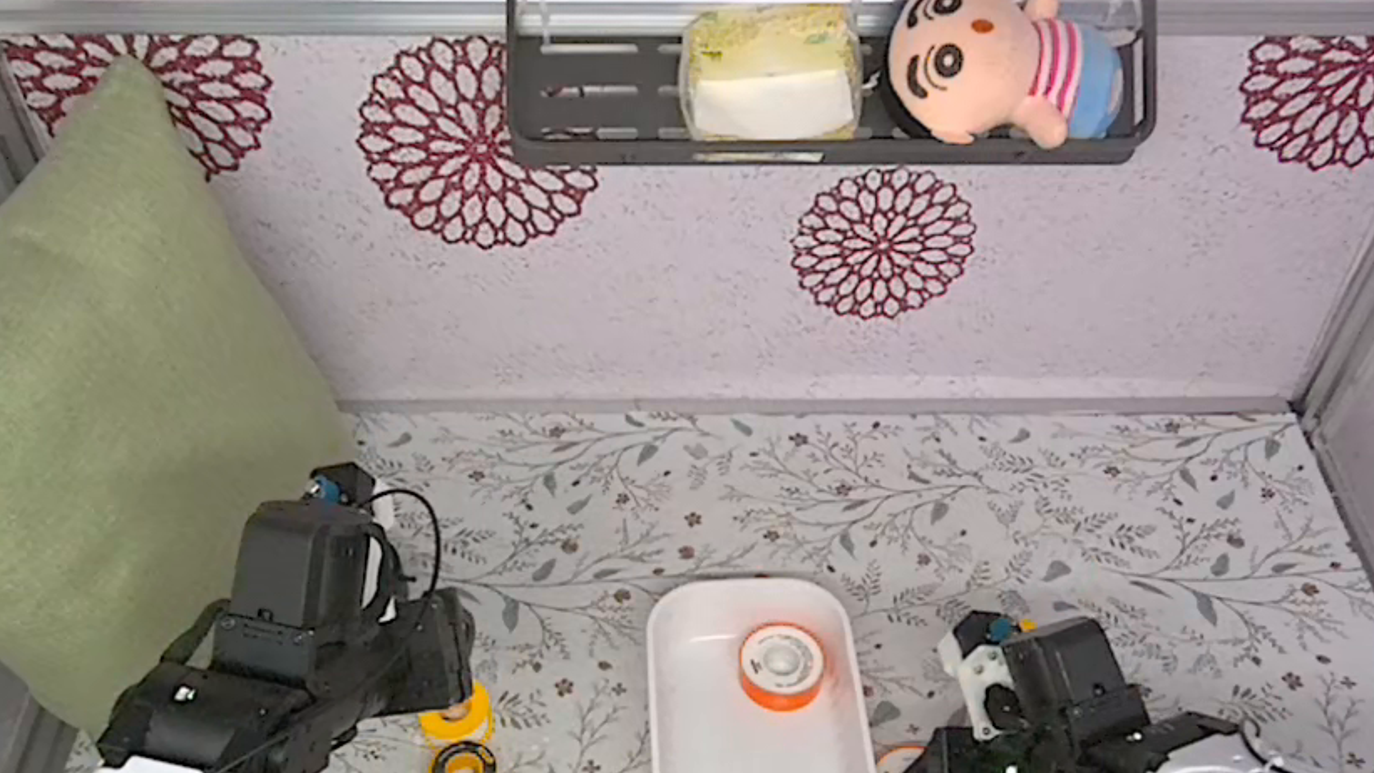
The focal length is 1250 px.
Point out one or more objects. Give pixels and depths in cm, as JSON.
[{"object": "orange white tape roll", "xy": [780, 665], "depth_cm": 103.3}, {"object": "yellow green sponge pack", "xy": [747, 74], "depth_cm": 91.6}, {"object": "plush doll striped shirt", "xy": [968, 59], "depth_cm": 86.2}]
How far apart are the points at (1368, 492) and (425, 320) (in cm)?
93.4
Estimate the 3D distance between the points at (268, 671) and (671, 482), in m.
0.626
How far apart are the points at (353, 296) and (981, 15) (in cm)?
63.1
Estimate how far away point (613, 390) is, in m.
1.277
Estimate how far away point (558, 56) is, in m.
0.964
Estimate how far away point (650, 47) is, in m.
0.951
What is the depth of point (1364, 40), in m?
1.009
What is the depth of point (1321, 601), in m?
1.093
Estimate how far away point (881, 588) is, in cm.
110.7
